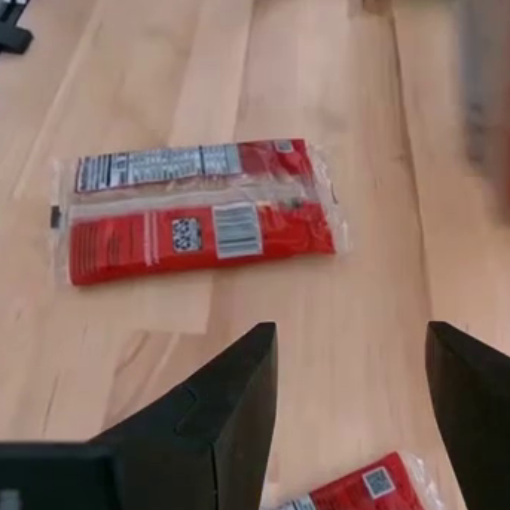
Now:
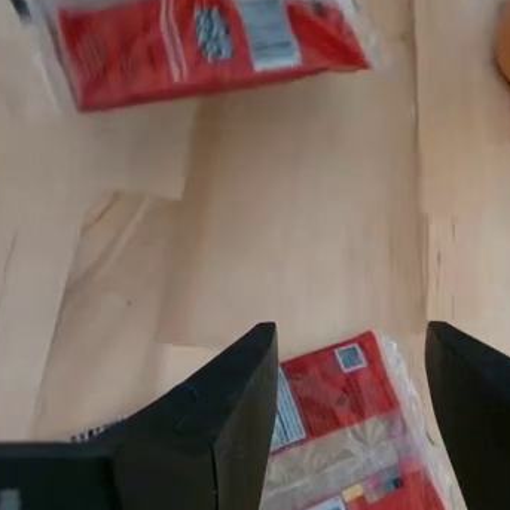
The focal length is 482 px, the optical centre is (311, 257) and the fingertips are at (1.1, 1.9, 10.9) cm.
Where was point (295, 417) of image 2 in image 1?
out of view
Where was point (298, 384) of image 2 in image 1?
out of view
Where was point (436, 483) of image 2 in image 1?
out of view
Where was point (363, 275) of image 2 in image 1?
[383, 393]
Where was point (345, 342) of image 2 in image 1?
[371, 465]
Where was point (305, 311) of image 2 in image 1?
[329, 437]
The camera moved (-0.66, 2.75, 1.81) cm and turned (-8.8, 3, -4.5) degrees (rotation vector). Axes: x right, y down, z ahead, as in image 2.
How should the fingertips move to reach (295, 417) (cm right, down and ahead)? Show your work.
Match in image 1: out of view, so can't triangulate
Depth ≈ 22.2 cm
Right of the camera = (x - centre x) × depth / focal length = (295 - 311) × 22.2 / 482 = -0.7 cm
Down from the camera = (y - centre y) × depth / focal length = (417 - 257) × 22.2 / 482 = 7.4 cm
Offset = (right, down, depth) - fingertips = (-0.7, 7.4, 22.2) - (1.1, 1.9, 10.9) = (-1.8, 5.5, 11.3) cm
Between the fingers? no
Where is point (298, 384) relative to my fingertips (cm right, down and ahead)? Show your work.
Match in image 1: out of view, so can't triangulate
Depth ≈ 23.0 cm
Right of the camera = (x - centre x) × depth / focal length = (298 - 311) × 23.0 / 482 = -0.6 cm
Down from the camera = (y - centre y) × depth / focal length = (384 - 257) × 23.0 / 482 = 6.1 cm
Offset = (right, down, depth) - fingertips = (-0.6, 6.1, 23.0) - (1.1, 1.9, 10.9) = (-1.7, 4.2, 12.1) cm
Between the fingers? no
